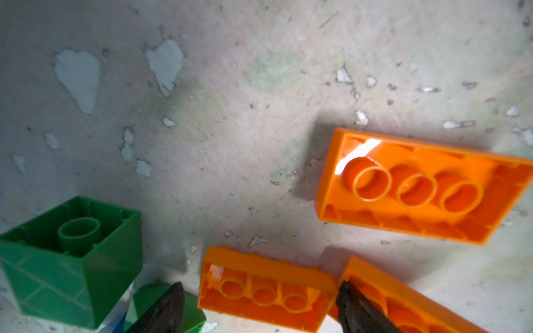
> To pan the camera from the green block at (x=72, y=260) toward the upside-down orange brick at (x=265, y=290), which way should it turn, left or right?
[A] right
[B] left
[A] right
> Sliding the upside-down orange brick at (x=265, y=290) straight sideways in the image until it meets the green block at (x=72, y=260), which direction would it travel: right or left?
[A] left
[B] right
[A] left
